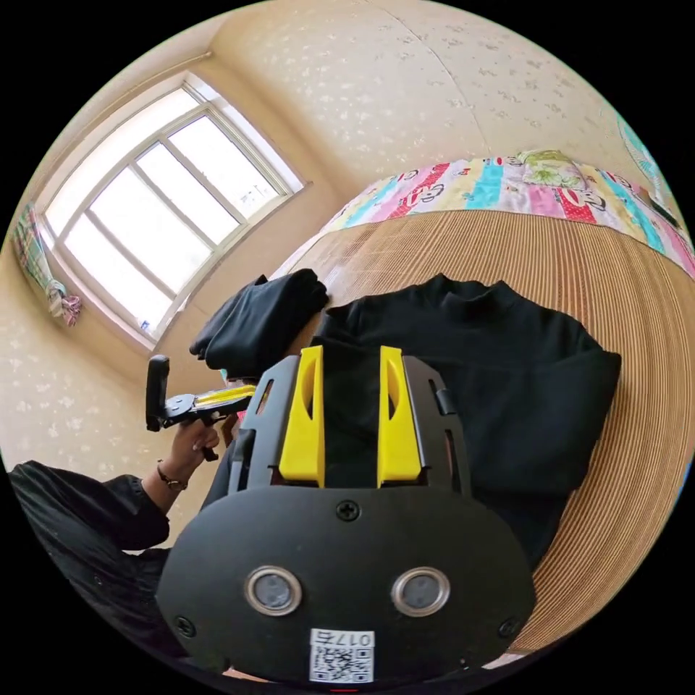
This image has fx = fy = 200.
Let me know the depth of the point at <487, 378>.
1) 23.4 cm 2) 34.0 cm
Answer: 1) 23.4 cm
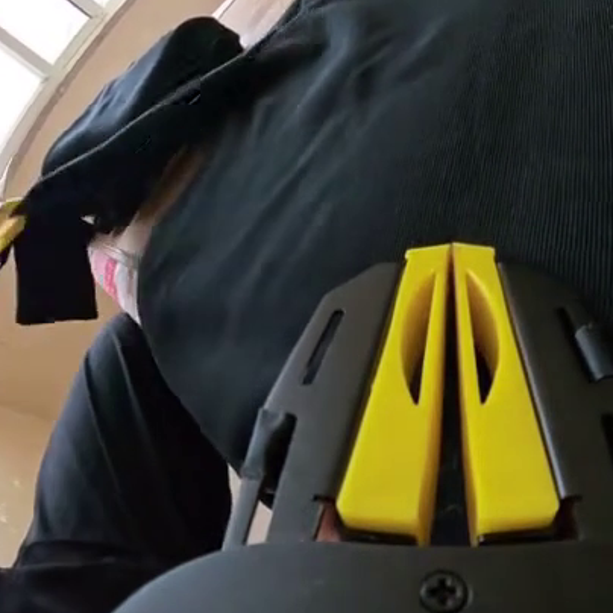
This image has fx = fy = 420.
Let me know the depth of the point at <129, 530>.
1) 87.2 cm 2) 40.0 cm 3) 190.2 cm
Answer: 2) 40.0 cm
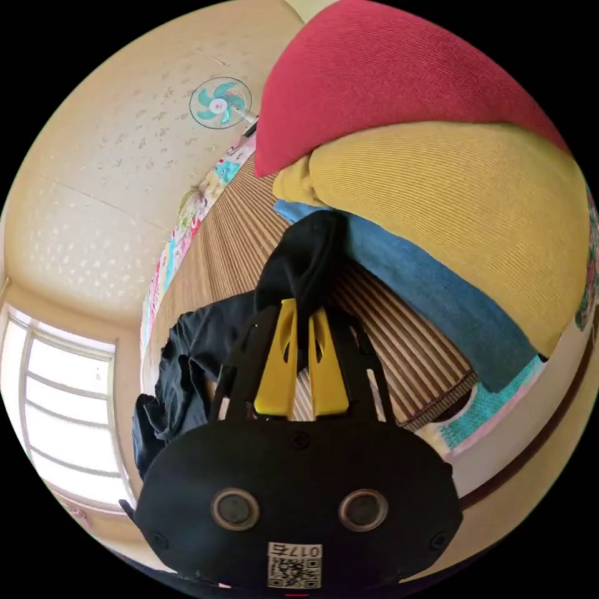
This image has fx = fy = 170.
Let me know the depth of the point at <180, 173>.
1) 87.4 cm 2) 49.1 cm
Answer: 1) 87.4 cm
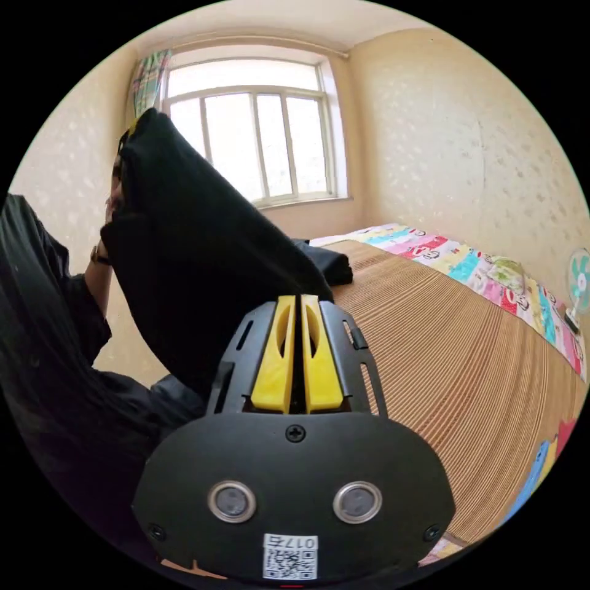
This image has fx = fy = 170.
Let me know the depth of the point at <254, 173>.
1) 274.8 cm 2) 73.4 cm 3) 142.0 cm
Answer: 3) 142.0 cm
